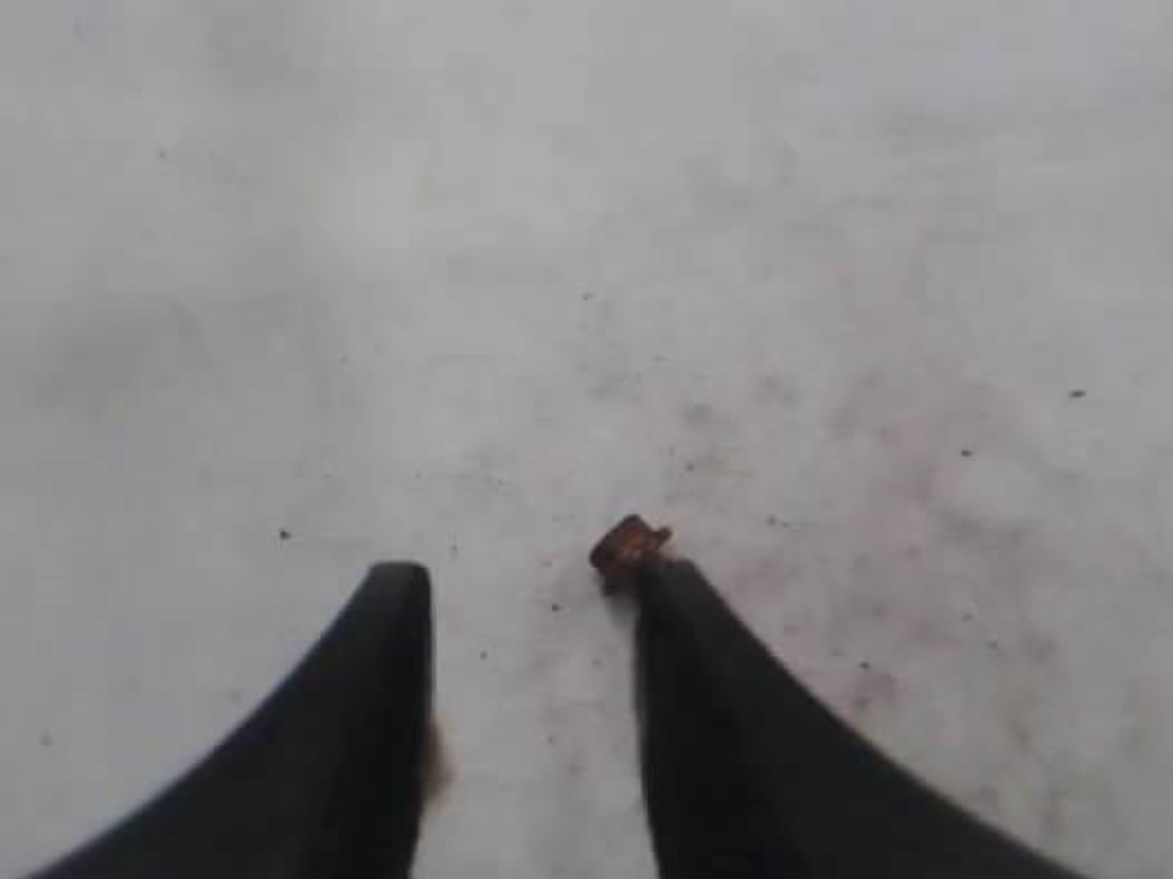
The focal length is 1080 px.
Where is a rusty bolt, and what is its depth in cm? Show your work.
Location: (631, 544)
Endpoints: (601, 574), (648, 527)
Span in pixels = sqrt((648 - 601)^2 + (574 - 527)^2) = 66 px
True span ≈ 1.5 cm
Distance from the camera = focal length * true span / span in pixels = 1080 * 1.5 / 66 = 24.5 cm
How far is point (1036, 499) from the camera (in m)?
0.243
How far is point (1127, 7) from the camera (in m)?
0.303
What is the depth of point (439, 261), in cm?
27.7
